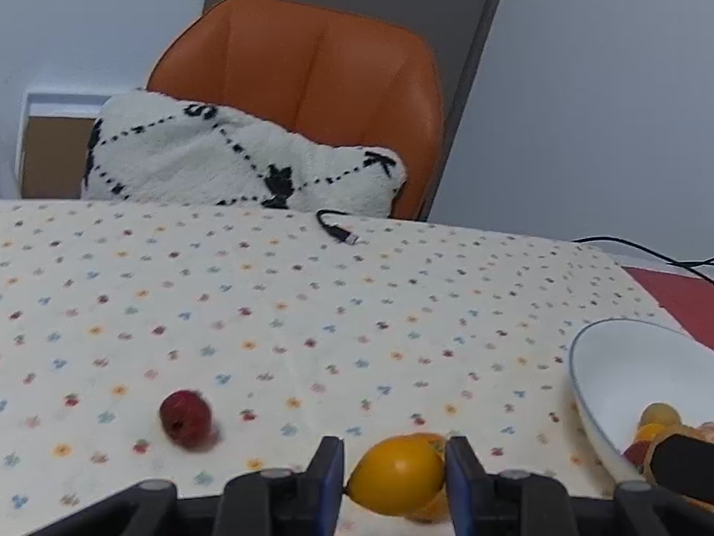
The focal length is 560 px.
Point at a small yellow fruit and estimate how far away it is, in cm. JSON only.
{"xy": [397, 478], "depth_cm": 14.9}
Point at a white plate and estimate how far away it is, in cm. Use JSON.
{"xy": [625, 363], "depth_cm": 37.1}
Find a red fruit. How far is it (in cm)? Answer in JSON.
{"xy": [187, 418], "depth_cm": 23.0}
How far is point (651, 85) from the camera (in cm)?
109.2
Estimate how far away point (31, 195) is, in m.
1.33
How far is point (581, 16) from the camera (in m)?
1.27
